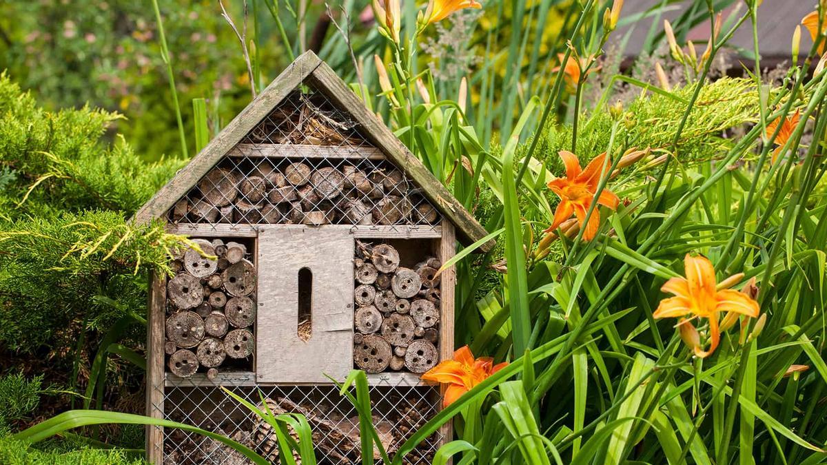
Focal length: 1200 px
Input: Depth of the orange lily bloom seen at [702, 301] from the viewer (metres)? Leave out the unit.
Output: 1.084
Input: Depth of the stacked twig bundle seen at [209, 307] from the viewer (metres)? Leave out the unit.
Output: 1.368
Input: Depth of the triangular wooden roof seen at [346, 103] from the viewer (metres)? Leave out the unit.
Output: 1.367
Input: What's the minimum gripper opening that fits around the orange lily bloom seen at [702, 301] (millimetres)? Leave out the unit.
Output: 87
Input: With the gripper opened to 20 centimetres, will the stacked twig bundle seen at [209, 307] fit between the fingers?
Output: Yes
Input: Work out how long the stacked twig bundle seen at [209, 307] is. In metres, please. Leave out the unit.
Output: 0.157
